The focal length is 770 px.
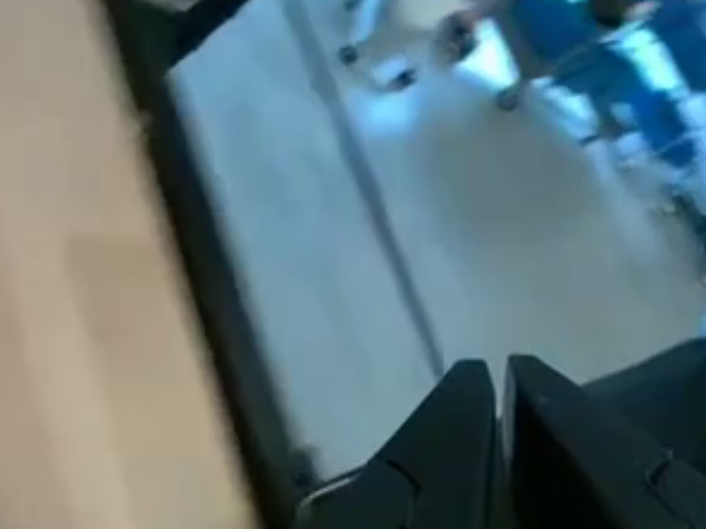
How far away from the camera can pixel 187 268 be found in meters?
0.305

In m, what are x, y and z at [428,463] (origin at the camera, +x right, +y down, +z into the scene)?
(0.007, 0.018, 0.069)

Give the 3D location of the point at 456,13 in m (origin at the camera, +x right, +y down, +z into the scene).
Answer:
(0.439, -1.054, 3.187)

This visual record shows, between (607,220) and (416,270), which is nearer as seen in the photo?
(416,270)

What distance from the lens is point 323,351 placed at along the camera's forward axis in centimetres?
157.7

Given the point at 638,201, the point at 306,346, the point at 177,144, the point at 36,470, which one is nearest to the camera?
the point at 36,470

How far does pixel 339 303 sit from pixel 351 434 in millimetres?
305

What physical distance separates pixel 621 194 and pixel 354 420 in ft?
10.604

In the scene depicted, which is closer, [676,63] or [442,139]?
[442,139]

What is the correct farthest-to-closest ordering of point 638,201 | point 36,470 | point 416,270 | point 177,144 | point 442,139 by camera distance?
point 638,201 → point 442,139 → point 416,270 → point 177,144 → point 36,470

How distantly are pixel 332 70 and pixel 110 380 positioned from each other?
6.741ft

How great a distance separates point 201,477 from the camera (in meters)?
0.263

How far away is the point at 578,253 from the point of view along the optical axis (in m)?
3.196

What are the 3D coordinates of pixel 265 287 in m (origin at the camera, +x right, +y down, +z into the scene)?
(-0.167, 0.044, 1.541)

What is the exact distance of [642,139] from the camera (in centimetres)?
395.2

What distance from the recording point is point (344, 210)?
6.240 feet

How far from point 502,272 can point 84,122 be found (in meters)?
2.263

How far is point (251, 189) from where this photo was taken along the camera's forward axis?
65.09 inches

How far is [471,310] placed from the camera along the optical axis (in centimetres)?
217.9

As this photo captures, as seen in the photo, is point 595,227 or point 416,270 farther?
point 595,227

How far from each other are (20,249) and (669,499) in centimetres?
23.0

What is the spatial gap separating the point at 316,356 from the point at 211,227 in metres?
1.256

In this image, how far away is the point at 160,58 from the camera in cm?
35.1
